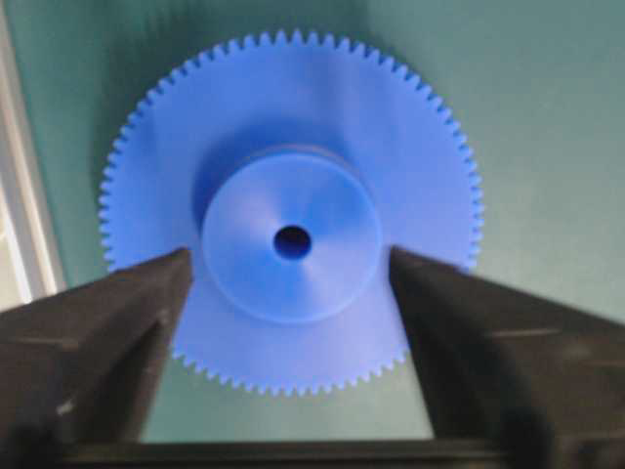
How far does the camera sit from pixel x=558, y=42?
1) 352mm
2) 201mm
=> 2
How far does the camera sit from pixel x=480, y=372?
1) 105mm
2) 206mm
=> 1
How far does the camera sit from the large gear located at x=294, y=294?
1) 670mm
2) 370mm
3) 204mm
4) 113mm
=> 3
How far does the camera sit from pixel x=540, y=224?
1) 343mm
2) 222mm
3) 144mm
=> 2
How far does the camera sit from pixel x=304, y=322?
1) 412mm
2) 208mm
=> 2
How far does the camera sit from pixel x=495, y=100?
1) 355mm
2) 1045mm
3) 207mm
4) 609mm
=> 3
